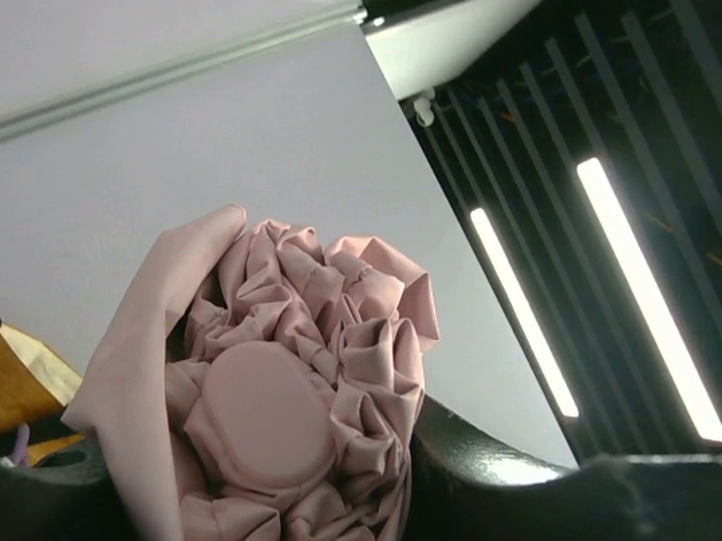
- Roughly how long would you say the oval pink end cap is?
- 0.026m
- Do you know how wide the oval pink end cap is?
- 0.017m
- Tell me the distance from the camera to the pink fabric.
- 0.083m
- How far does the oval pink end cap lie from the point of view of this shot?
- 0.086m
